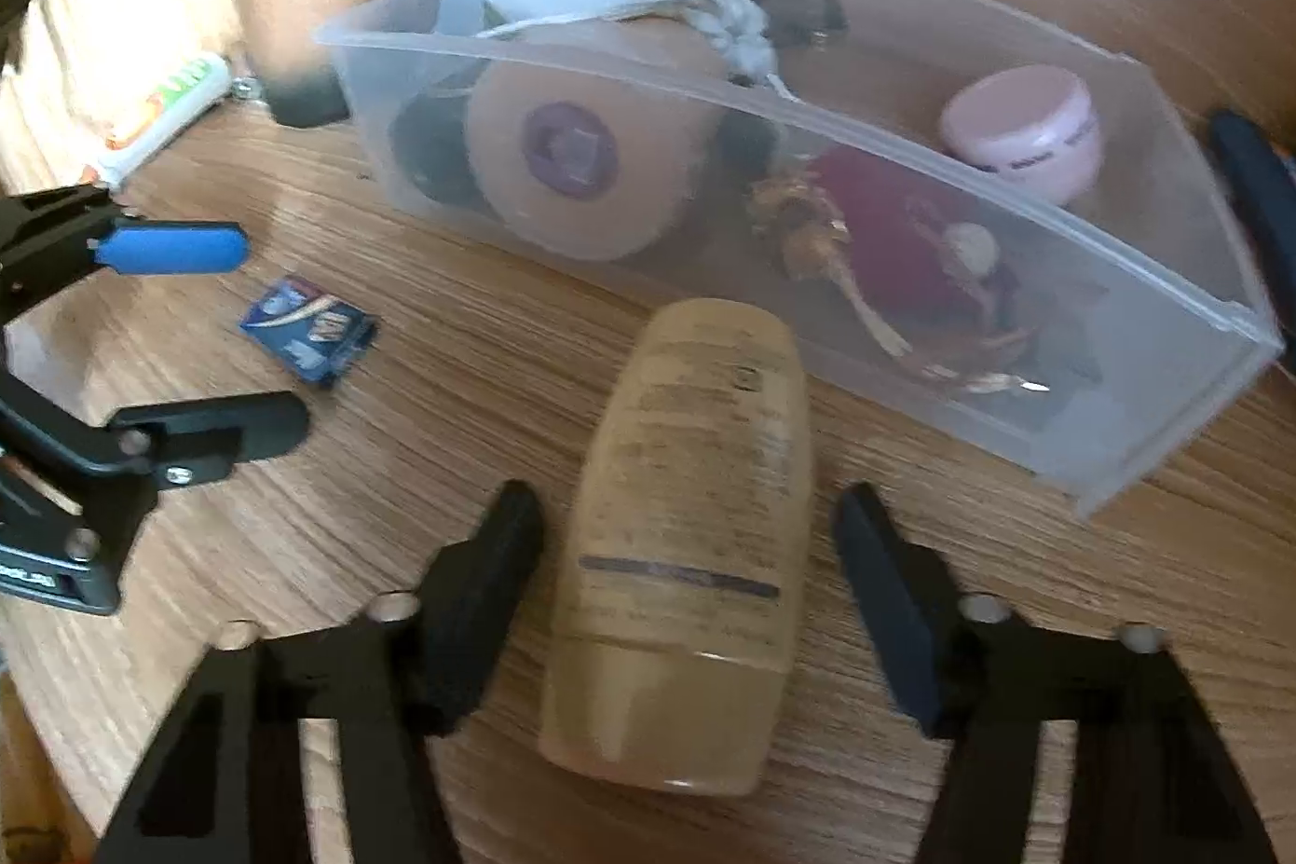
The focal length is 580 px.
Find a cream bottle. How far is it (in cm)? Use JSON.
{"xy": [686, 544], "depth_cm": 9.5}
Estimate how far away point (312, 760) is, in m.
0.08
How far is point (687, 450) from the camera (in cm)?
10.7
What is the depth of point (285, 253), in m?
0.17
